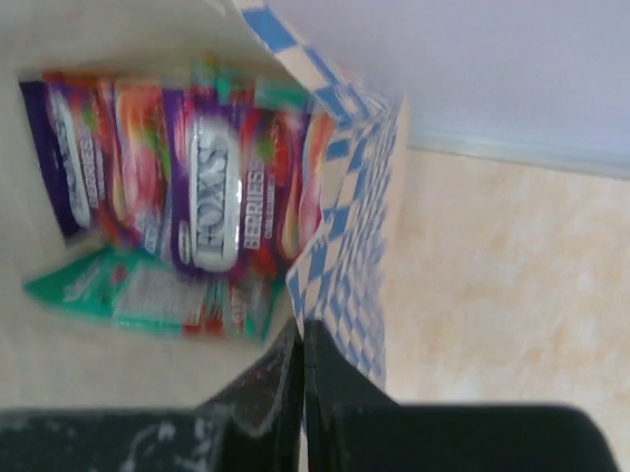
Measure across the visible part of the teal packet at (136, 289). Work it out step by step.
True size ≈ 16.9 cm
Edge pixels: (52, 271), (270, 319)
Apparent size = √((270 − 52)² + (319 − 271)²) = 223 px
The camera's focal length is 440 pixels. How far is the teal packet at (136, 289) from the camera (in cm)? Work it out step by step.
Distance = focal length × true size ÷ apparent size = 440 × 16.9 ÷ 223 = 33.3 cm
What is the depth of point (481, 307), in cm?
39.0
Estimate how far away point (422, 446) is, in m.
0.032
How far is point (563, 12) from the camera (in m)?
0.297
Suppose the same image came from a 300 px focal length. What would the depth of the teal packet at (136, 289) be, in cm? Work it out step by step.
Distance = focal length × true size ÷ apparent size = 300 × 16.9 ÷ 223 = 22.7 cm
